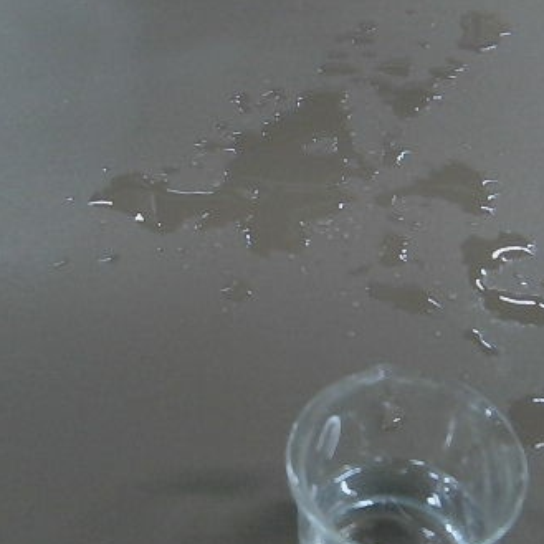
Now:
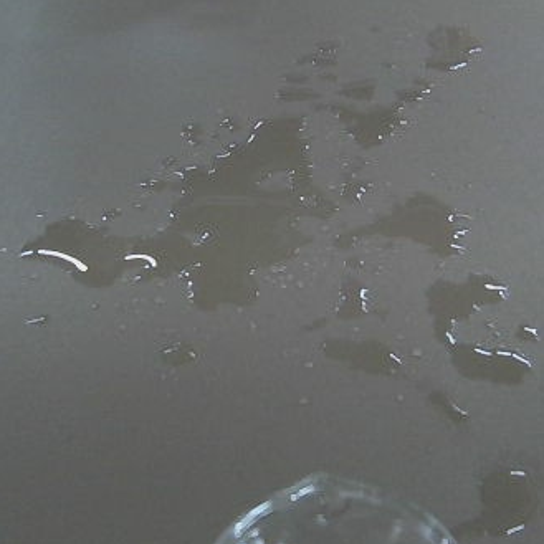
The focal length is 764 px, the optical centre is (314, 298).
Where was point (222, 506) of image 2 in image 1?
[282, 418]
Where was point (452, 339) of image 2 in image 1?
[482, 286]
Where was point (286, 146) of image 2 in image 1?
[329, 115]
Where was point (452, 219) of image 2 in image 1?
[483, 183]
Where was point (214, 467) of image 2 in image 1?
[273, 385]
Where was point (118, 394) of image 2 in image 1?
[184, 323]
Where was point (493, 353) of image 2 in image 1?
[521, 299]
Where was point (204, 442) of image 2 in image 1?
[263, 365]
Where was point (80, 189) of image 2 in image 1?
[140, 148]
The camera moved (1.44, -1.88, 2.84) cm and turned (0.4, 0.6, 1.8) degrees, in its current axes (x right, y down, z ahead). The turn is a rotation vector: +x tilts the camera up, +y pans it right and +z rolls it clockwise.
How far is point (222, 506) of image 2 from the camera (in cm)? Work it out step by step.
In image 1: (282, 418)
Lens distortion: small
Without the rotation = (282, 418) rotated by (-0.4, -0.6, -1.8) degrees = (278, 425)
Parallax in y = 425 − 506 = -81 px
Pixels from centre = 425 − 298 = 127 px
Depth = (focal length × move down − pixels from centre × move ahead) ÷ parallax = (764 × (-1.88) − 127 × 2.84) ÷ (-81) = (-1436.32 − 360.68) ÷ (-81) = -1797 ÷ (-81) = 22.2 cm
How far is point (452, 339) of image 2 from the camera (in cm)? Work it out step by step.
In image 1: (482, 286)
Lens distortion: small
Without the rotation = (482, 286) rotated by (-0.4, -0.6, -1.8) degrees = (473, 286)
Parallax in y = 286 − 339 = -53 px
Pixels from centre = 286 − 298 = -12 px
Depth = (focal length × move down − pixels from centre × move ahead) ÷ parallax = (764 × (-1.88) − (-12) × 2.84) ÷ (-53) = (-1436.32 − (-34.08)) ÷ (-53) = -1402.24 ÷ (-53) = 26.5 cm
